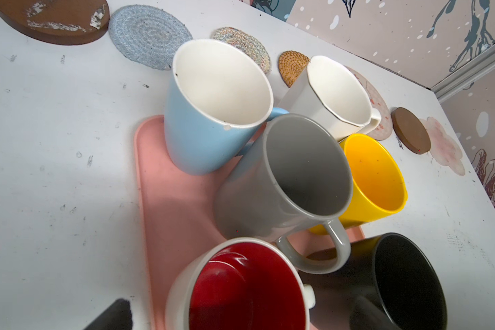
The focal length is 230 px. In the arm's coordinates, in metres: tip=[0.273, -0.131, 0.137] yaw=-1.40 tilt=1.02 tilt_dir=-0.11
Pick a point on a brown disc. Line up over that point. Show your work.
Brown disc: pixel (58, 10)
Where the gripper would land: (176, 310)
Error right in the picture ≈ -0.166 m
Error up in the picture ≈ 0.275 m
Picture right, in the arm's axes = (cos(yaw), sin(yaw)) = (cos(-1.40), sin(-1.40)) = (0.170, -0.985)
Picture up, in the arm's axes = (-sin(yaw), cos(yaw)) = (0.985, 0.170)
Move = error right * picture right + error up * picture up = -0.166 * (0.170, -0.985) + 0.275 * (0.985, 0.170) = (0.243, 0.210) m
Target = tip + move = (0.273, -0.131) + (0.243, 0.210) = (0.516, 0.079) m
Distance to move = sqrt(0.243^2 + 0.210^2) = 0.321 m
Lined up before moving (within 0.02 m)? 0.321 >= 0.02, so no
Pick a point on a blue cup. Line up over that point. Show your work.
Blue cup: pixel (219, 103)
Where the gripper would land: (176, 310)
Error right in the picture ≈ 0.012 m
Error up in the picture ≈ 0.177 m
Picture right, in the arm's axes = (cos(yaw), sin(yaw)) = (cos(-1.40), sin(-1.40)) = (0.170, -0.985)
Picture up, in the arm's axes = (-sin(yaw), cos(yaw)) = (0.985, 0.170)
Move = error right * picture right + error up * picture up = 0.012 * (0.170, -0.985) + 0.177 * (0.985, 0.170) = (0.176, 0.018) m
Target = tip + move = (0.273, -0.131) + (0.176, 0.018) = (0.449, -0.113) m
Distance to move = sqrt(0.176^2 + 0.018^2) = 0.177 m
Lined up before moving (within 0.02 m)? 0.177 >= 0.02, so no
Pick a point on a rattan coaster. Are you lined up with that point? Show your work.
Rattan coaster: pixel (257, 48)
Where the gripper would land: (176, 310)
Error right in the picture ≈ 0.091 m
Error up in the picture ≈ 0.368 m
Picture right, in the arm's axes = (cos(yaw), sin(yaw)) = (cos(-1.40), sin(-1.40)) = (0.170, -0.985)
Picture up, in the arm's axes = (-sin(yaw), cos(yaw)) = (0.985, 0.170)
Move = error right * picture right + error up * picture up = 0.091 * (0.170, -0.985) + 0.368 * (0.985, 0.170) = (0.378, -0.027) m
Target = tip + move = (0.273, -0.131) + (0.378, -0.027) = (0.651, -0.158) m
Distance to move = sqrt(0.378^2 + (-0.027)^2) = 0.379 m
Lined up (within 0.02 m)? 0.379 >= 0.02, so no
